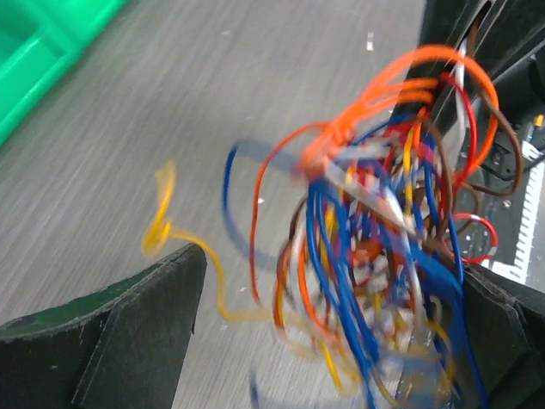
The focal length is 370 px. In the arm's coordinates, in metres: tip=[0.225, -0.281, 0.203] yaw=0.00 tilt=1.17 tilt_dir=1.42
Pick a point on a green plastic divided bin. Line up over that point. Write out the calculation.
Green plastic divided bin: pixel (27, 36)
Where the gripper would land: (318, 253)
Error right in the image ≈ -0.186 m
Error up in the image ≈ 0.185 m
Image right, in the arm's axes = (cos(yaw), sin(yaw)) = (cos(0.00), sin(0.00)) = (1.000, 0.000)
Image up, in the arm's axes = (-sin(yaw), cos(yaw)) = (0.000, 1.000)
Move = error right * image right + error up * image up = -0.186 * (1.000, 0.000) + 0.185 * (0.000, 1.000) = (-0.186, 0.185) m
New position = tip + move = (0.225, -0.281) + (-0.186, 0.185) = (0.039, -0.096) m
Length of the move = sqrt((-0.186)^2 + 0.185^2) = 0.262 m
Lined up before the move (within 0.02 m)? 0.262 >= 0.02, so no
